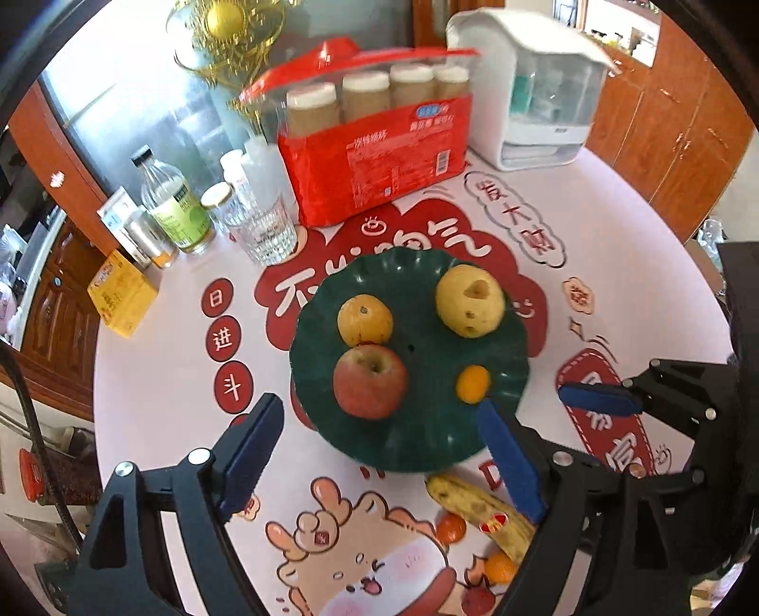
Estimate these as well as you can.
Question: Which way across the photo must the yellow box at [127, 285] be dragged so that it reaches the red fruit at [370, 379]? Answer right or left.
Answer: Right

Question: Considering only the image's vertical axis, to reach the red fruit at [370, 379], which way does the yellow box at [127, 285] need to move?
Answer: Down

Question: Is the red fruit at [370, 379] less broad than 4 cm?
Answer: No

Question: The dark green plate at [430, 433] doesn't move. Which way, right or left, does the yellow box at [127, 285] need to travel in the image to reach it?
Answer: Right

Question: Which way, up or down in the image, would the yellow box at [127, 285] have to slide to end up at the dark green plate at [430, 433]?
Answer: Down

